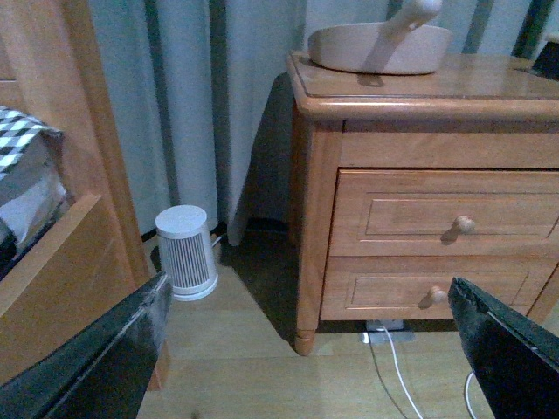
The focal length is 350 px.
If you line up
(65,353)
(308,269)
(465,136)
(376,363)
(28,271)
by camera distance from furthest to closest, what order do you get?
(376,363), (308,269), (465,136), (28,271), (65,353)

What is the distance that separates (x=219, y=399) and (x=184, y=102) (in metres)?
0.585

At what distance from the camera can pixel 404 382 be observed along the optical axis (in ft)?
2.085

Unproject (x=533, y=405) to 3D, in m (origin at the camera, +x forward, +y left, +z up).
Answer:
(0.072, -0.053, -0.040)

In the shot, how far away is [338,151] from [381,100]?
77 millimetres

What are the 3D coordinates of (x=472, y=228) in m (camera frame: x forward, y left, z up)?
(0.494, -0.277, -0.020)

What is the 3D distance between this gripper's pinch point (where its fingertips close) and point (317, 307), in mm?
504

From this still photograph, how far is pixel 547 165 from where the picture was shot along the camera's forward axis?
45.4 centimetres

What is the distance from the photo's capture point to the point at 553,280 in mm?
555

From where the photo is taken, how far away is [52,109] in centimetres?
34.1

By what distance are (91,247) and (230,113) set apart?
47.0 centimetres

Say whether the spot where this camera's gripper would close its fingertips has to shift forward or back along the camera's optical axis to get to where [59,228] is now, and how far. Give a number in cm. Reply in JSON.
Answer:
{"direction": "forward", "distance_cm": 23.7}

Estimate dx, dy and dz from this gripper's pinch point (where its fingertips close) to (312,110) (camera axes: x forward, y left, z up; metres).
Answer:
(0.300, -0.030, 0.141)

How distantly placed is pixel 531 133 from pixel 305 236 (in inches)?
12.45

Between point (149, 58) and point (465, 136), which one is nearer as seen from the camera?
point (465, 136)

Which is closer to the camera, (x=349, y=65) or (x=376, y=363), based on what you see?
(x=349, y=65)

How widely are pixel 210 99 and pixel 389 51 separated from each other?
1.388 feet

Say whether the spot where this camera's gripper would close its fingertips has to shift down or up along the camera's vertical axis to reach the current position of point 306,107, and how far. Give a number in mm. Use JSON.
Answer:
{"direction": "up", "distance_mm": 145}

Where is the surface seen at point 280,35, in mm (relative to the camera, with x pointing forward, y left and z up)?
(731, -4, 377)

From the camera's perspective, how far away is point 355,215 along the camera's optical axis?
1.597 ft

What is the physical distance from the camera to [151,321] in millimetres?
88

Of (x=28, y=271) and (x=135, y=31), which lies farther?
(x=135, y=31)

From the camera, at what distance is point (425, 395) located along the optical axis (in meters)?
0.614

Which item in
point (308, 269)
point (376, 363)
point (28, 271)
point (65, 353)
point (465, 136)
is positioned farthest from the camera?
point (376, 363)

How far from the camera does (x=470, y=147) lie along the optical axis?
1.433 ft

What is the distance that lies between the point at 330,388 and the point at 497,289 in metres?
0.333

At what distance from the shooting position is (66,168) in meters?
0.372
